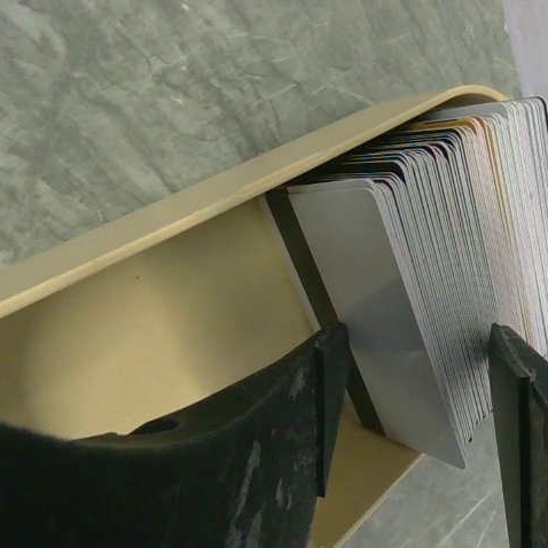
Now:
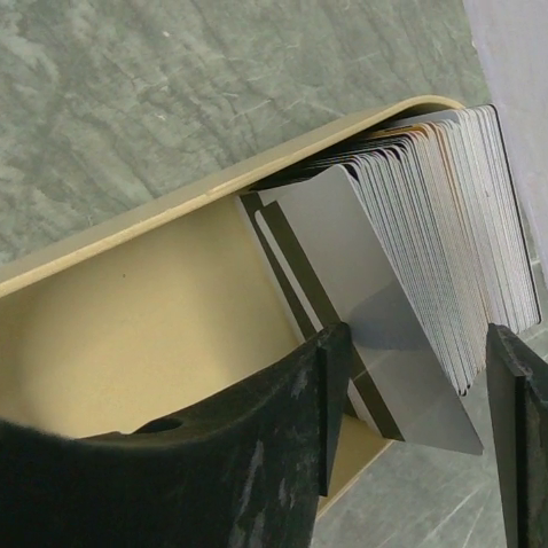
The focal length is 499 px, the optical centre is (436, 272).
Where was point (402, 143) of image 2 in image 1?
[450, 139]
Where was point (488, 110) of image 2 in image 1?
[537, 103]
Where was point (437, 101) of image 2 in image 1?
[480, 92]
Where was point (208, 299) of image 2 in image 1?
[226, 302]
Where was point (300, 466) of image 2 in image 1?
on the gripper
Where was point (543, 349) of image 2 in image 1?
out of view
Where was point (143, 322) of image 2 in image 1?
[158, 328]
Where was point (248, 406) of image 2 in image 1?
on the gripper
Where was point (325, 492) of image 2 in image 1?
on the gripper
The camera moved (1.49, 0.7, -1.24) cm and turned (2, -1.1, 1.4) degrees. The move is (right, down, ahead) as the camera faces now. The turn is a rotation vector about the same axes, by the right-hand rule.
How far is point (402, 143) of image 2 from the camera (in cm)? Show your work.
Match in image 1: (450, 139)
Lens distortion: small
Without the rotation = (450, 139) rotated by (-2, 1.1, -1.4) degrees = (456, 157)
Shift in x = 456 - 402 = 54 px
Pixels from centre = 456 - 436 = 20 px
Depth = (focal length * move right - pixels from centre * move ahead) / shift = (499 * 1.49 - 20 * (-1.24)) / 54 = (743.51 - (-24.8)) / 54 = 768.31 / 54 = 14.2 cm
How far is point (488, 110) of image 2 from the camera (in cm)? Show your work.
Match in image 1: (537, 103)
Lens distortion: small
Without the rotation = (537, 103) rotated by (-2, 1.1, -1.4) degrees = (542, 119)
Shift in x = 542 - 488 = 54 px
Pixels from centre = 542 - 436 = 106 px
Depth = (focal length * move right - pixels from centre * move ahead) / shift = (499 * 1.49 - 106 * (-1.24)) / 54 = (743.51 - (-131.44)) / 54 = 874.95 / 54 = 16.2 cm
